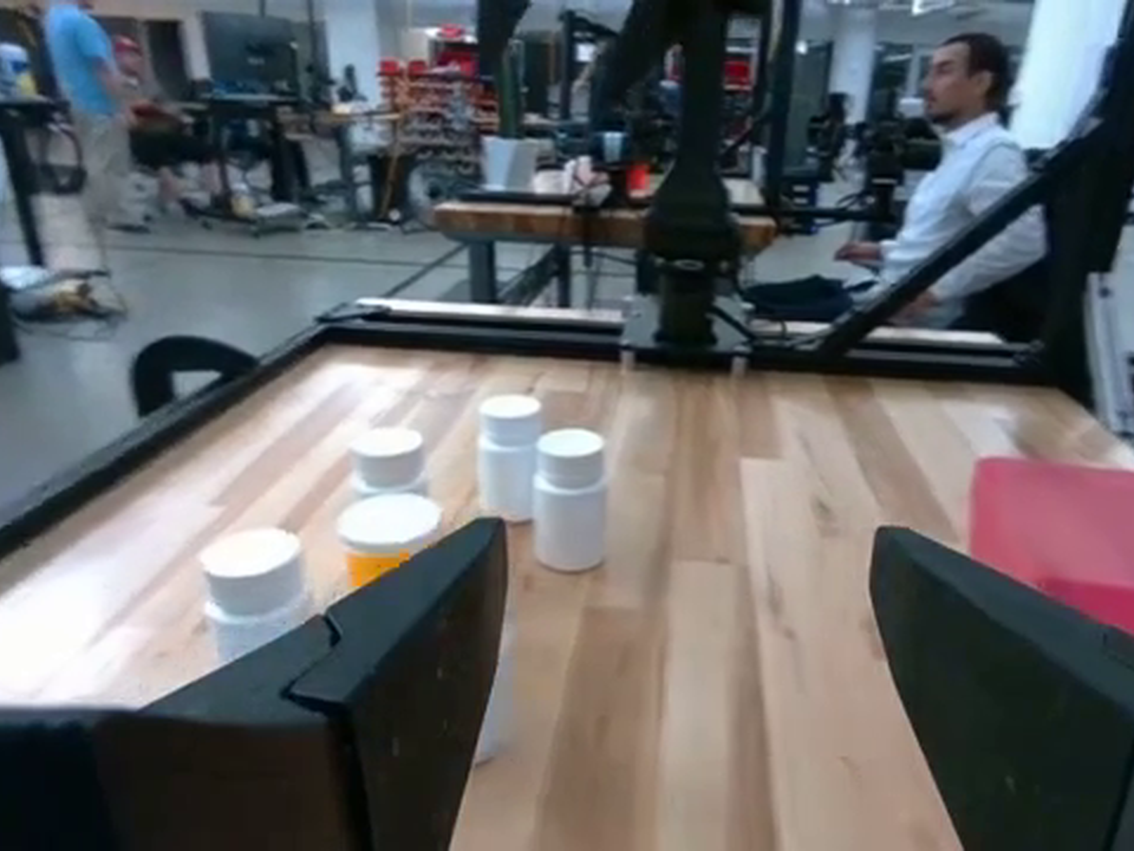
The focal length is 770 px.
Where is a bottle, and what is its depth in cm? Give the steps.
Pixel: (570, 450)
Opposite edges: (570, 431), (570, 570)
Size in the image = 570 - 431 = 139 px
Physical size ≈ 7.8 cm
Depth = focal length * physical size / size in the image = 770 * 7.8 / 139 = 43.2 cm
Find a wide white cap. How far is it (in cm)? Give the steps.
Pixel: (509, 412)
Opposite edges: (483, 420), (542, 420)
Size in the image = 542 - 483 = 59 px
Physical size ≈ 3.5 cm
Depth = focal length * physical size / size in the image = 770 * 3.5 / 59 = 45.7 cm
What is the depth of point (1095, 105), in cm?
65.7
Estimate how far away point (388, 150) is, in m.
4.574
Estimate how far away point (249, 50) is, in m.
4.325
